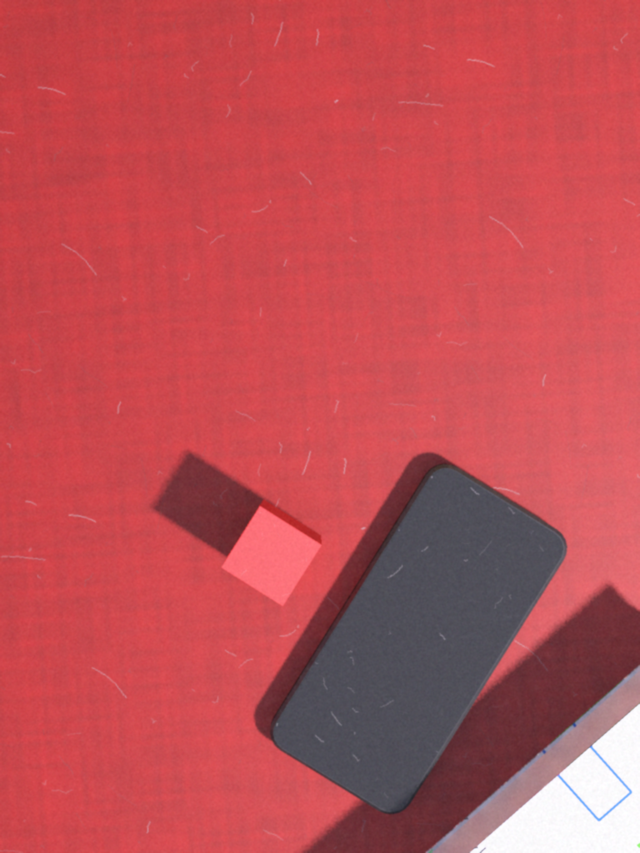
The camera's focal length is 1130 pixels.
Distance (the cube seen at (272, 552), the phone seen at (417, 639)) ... 76mm
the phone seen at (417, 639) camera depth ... 479mm
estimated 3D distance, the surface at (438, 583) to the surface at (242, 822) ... 135mm
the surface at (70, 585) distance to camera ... 487mm
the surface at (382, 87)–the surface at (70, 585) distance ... 251mm
